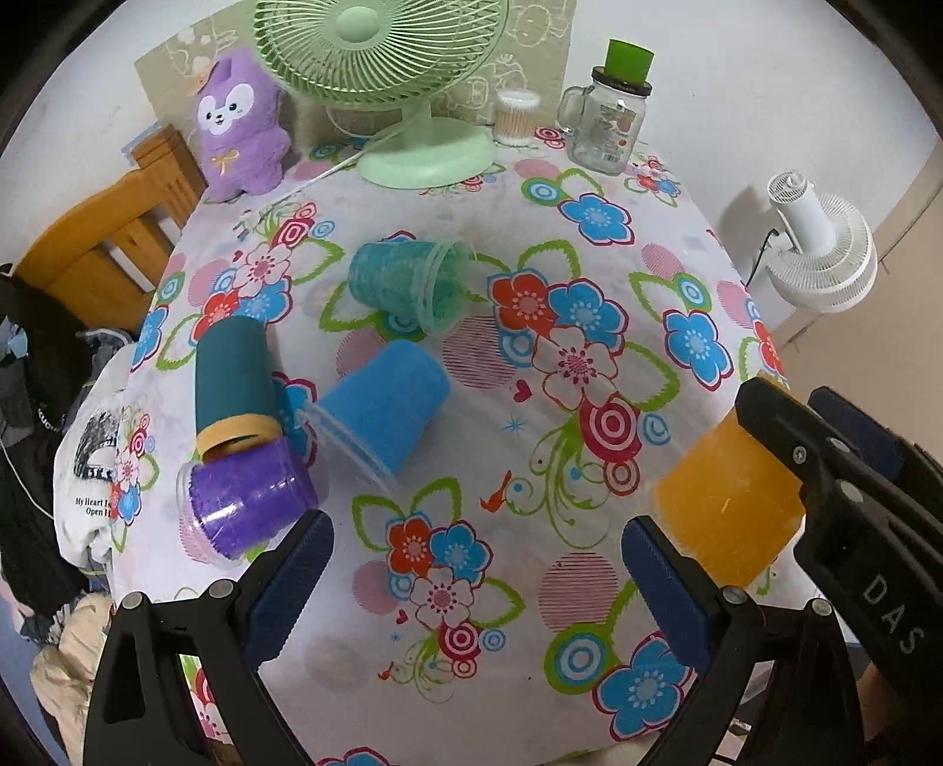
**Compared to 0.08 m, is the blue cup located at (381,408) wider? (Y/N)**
N

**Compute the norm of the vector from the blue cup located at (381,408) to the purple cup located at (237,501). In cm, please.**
10.5 cm

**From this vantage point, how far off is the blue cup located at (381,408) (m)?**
0.197 m

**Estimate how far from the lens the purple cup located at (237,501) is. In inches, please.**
6.8 in

